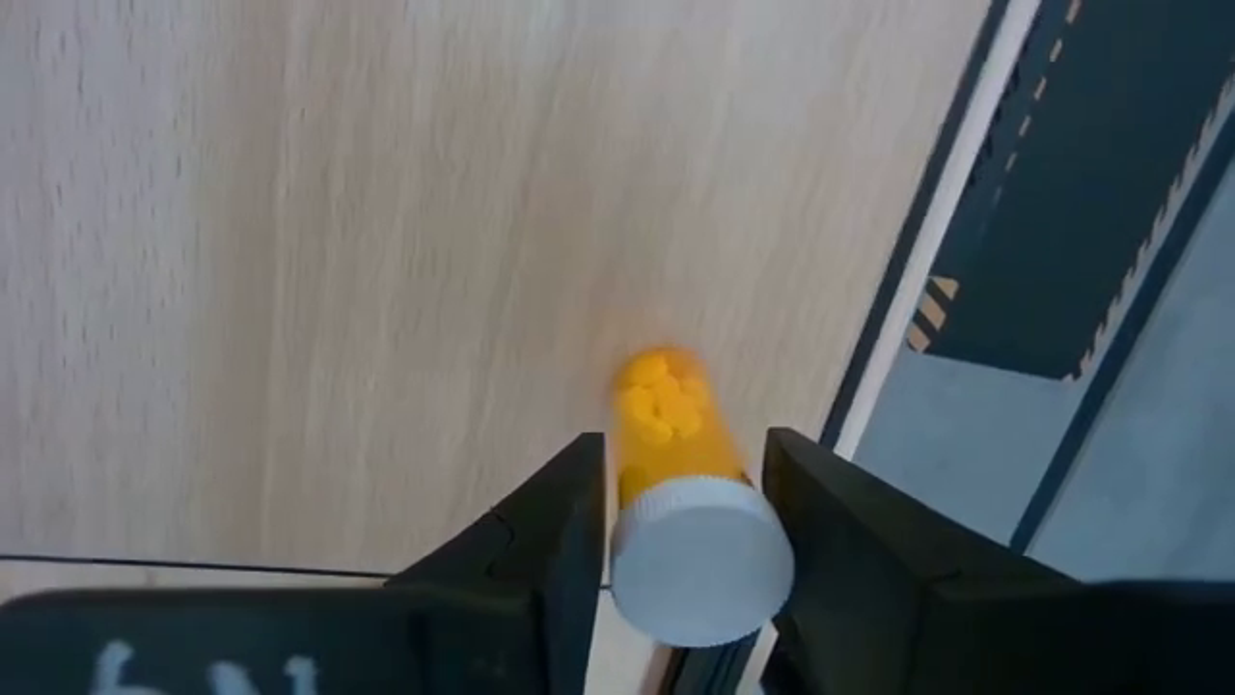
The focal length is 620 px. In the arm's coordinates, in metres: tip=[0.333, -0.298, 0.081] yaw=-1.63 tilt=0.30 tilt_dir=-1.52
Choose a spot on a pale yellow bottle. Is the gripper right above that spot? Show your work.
Pale yellow bottle: pixel (701, 562)
Going straight down, the gripper lands at: (683, 455)
Offset right in the image ≈ -0.009 m (measured parallel to the ground, though from here the point appears right of the landing spot)
Offset up in the image ≈ 0.000 m
Image right, in the arm's axes = (cos(yaw), sin(yaw)) = (cos(-1.63), sin(-1.63)) = (-0.059, -0.998)
Image up, in the arm's axes = (-sin(yaw), cos(yaw)) = (0.998, -0.059)
Move = offset right * image right + offset up * image up = -0.009 * (-0.059, -0.998) + 0.000 * (0.998, -0.059) = (0.001, 0.009) m
Goal = tip + move = (0.333, -0.298) + (0.001, 0.009) = (0.334, -0.289) m
Length of the move = sqrt(0.001^2 + 0.009^2) = 0.009 m
Lined up (within 0.02 m)? 0.009 < 0.02, so yes
